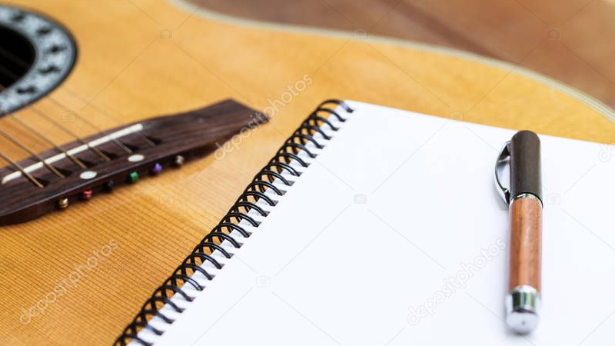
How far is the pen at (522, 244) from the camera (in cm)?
79.8
